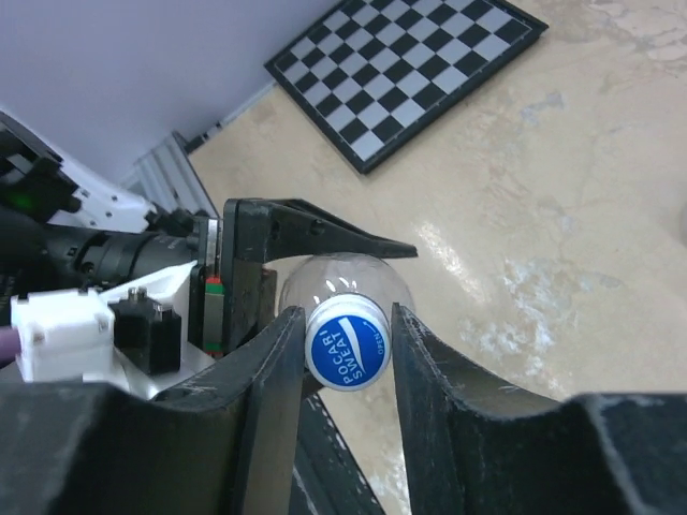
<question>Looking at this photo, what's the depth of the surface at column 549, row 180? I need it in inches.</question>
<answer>19.5 in</answer>
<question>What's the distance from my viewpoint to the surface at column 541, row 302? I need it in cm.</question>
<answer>45.1 cm</answer>
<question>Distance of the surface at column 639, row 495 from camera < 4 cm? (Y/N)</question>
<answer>Y</answer>
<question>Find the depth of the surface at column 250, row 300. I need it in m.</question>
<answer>0.187 m</answer>
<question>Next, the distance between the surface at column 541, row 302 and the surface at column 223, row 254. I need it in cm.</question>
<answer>38.7 cm</answer>
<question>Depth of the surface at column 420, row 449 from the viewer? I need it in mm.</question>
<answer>91 mm</answer>
